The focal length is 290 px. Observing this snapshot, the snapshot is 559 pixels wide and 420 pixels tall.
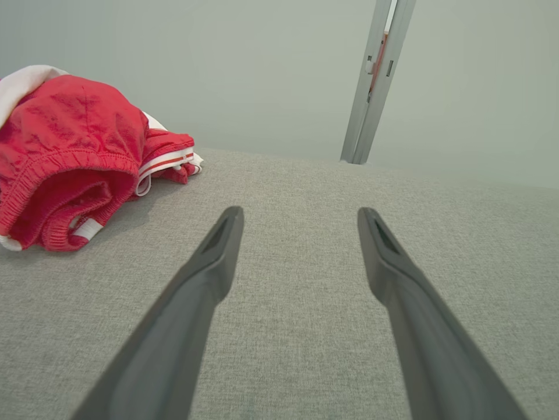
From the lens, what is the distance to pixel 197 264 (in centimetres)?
7.8

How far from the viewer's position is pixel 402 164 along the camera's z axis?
763mm

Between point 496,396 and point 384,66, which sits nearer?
point 496,396

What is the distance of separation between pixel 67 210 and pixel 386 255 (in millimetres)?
255

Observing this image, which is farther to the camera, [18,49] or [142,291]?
[18,49]

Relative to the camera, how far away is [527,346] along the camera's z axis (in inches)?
8.20

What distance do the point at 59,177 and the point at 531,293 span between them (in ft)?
1.38

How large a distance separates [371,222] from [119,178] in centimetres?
23.5

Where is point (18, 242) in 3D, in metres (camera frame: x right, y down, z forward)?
(-0.203, 0.026, 0.221)

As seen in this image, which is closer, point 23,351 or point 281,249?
point 23,351

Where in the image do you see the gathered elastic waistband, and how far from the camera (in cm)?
[64,160], 20.8 cm

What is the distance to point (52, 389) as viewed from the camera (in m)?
0.17

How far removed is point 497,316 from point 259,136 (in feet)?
2.05

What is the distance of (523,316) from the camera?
0.751 ft

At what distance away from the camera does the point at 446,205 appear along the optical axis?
14.18 inches

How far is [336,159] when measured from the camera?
0.76 meters

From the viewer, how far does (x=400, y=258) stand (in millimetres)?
80

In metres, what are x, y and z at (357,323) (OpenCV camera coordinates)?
(0.059, 0.085, 0.213)
